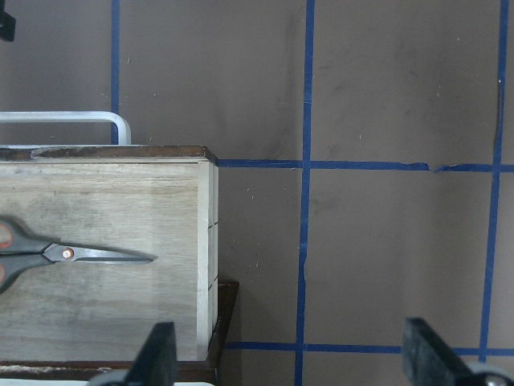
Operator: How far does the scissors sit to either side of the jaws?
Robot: I need to move sideways to line up with the scissors, and the move is 23.7 cm to the left.
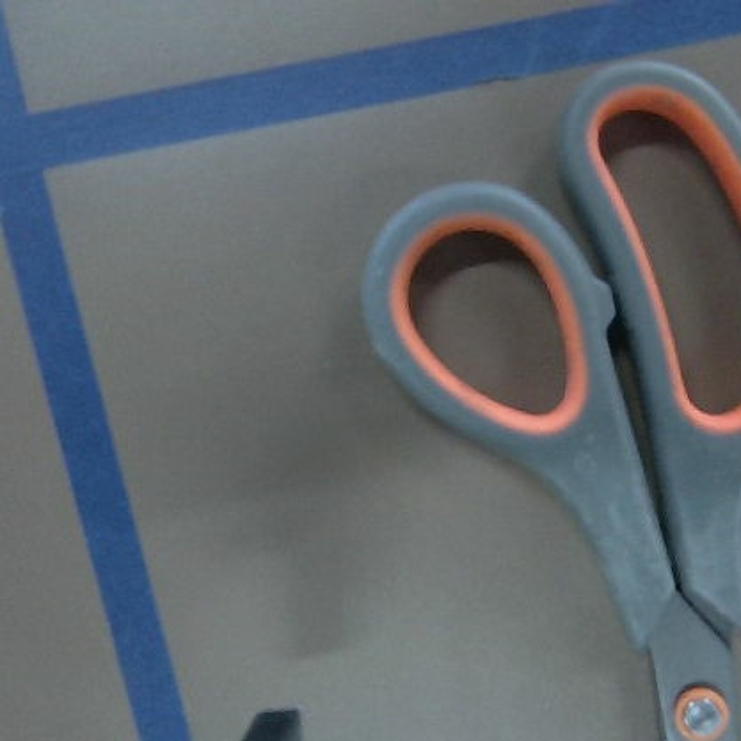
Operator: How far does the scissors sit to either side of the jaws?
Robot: I need to move sideways to line up with the scissors, and the move is 2.5 cm to the right.
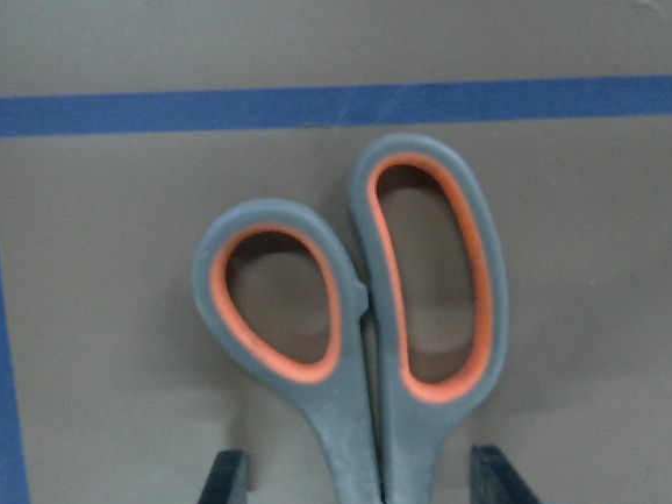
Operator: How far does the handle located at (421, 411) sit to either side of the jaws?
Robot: I need to move sideways to line up with the handle located at (421, 411), and the move is 1.5 cm to the right.
